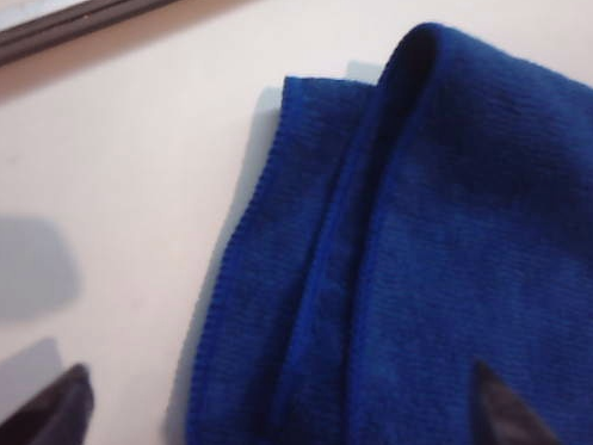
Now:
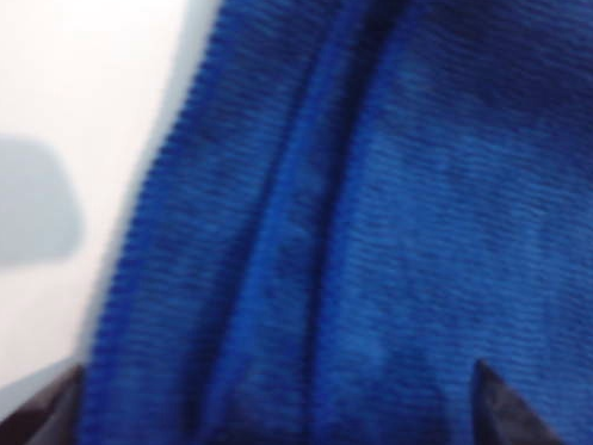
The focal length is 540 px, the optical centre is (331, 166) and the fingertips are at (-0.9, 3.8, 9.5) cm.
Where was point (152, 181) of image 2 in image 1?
[230, 249]
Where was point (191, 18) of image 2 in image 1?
[255, 134]
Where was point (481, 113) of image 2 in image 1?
[467, 198]
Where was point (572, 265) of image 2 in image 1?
[549, 315]
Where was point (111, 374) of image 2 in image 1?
[205, 386]
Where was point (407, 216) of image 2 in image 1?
[414, 275]
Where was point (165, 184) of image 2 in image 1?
[239, 251]
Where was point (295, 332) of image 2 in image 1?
[333, 359]
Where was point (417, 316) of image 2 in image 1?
[425, 352]
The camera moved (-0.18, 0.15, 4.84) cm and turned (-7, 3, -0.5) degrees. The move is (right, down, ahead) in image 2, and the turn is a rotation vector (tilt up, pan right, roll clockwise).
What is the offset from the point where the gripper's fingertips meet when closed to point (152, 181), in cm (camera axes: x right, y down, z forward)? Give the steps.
In image 1: (230, 249)
Lens distortion: small
Corrected for the turn = (230, 249) rotated by (7, -3, 0.5) degrees = (201, 182)
Disparity in x = 201 - 152 = 49 px
Pixels from centre = 201 - 331 = -130 px
Depth = (focal length * move right - pixels from centre * move ahead) / disparity = (540 * (-0.18) - (-130) * 4.84) / 49 = (-97.2 - (-629.2)) / 49 = 532 / 49 = 10.9 cm
Right of the camera = (x - centre x) * depth / focal length = (152 - 331) * 10.9 / 540 = -3.6 cm
Down from the camera = (y - centre y) * depth / focal length = (181 - 166) * 10.9 / 540 = 0.3 cm
Offset = (right, down, depth) - fingertips = (-3.6, 0.3, 10.9) - (-0.9, 3.8, 9.5) = (-2.7, -3.5, 1.4) cm
Would closing now pinch that exact spot? no
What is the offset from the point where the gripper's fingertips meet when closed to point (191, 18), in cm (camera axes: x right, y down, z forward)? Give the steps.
In image 1: (255, 134)
Lens distortion: small
Corrected for the turn = (255, 134) rotated by (7, -3, 0.5) degrees = (225, 66)
Disparity in y = 66 - 18 = 48 px
Pixels from centre = 66 - 166 = -100 px
Depth = (focal length * move down - pixels from centre * move ahead) / disparity = (540 * 0.15 - (-100) * 4.84) / 48 = (81 - (-484)) / 48 = 565 / 48 = 11.8 cm
Right of the camera = (x - centre x) * depth / focal length = (191 - 331) * 11.8 / 540 = -3.1 cm
Down from the camera = (y - centre y) * depth / focal length = (18 - 166) * 11.8 / 540 = -3.2 cm
Offset = (right, down, depth) - fingertips = (-3.1, -3.2, 11.8) - (-0.9, 3.8, 9.5) = (-2.2, -7.0, 2.3) cm
Would closing now pinch that exact spot? no
